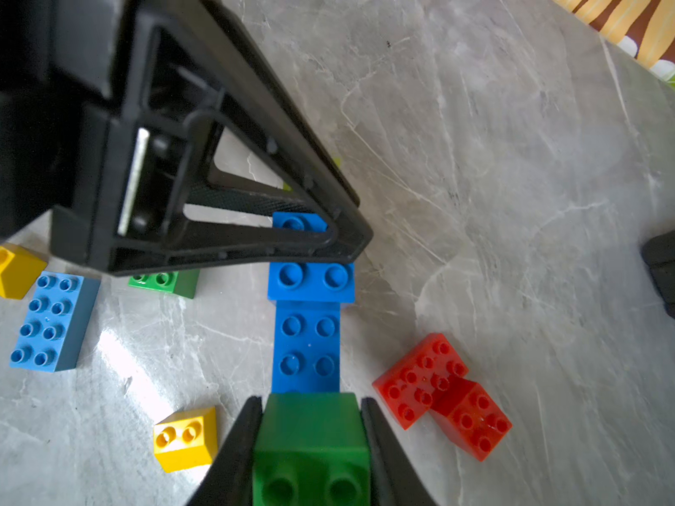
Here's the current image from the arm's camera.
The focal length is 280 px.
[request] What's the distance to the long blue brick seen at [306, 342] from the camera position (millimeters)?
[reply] 114 mm
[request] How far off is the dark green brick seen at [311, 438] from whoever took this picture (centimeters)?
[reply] 7.9 cm
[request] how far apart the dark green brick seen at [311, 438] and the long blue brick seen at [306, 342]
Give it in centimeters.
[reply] 3.8 cm
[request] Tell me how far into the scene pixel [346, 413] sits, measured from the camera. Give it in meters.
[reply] 0.090 m
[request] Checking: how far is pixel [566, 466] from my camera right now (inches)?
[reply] 9.2 in
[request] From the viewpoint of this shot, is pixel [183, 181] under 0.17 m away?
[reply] yes
